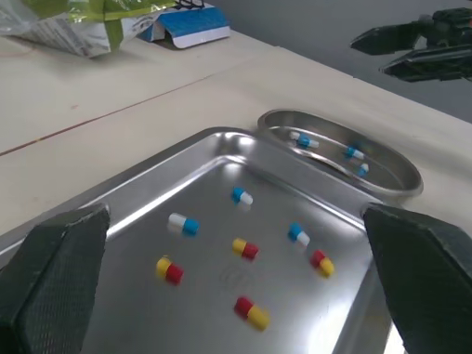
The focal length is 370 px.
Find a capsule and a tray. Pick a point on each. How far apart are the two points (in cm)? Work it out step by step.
Capsule: at (189, 226), depth ≈ 26.6 cm
Tray: at (165, 344), depth ≈ 19.5 cm
Offset across the image ≈ 5.6 cm
Depth offset = 26.6 - 19.5 = 7.1 cm
Distance = √(offset across the image² + depth offset²) = √(5.6² + 7.1²) = 9.0 cm
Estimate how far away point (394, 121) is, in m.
0.54
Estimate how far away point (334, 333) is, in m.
0.22
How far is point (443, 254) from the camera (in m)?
0.07
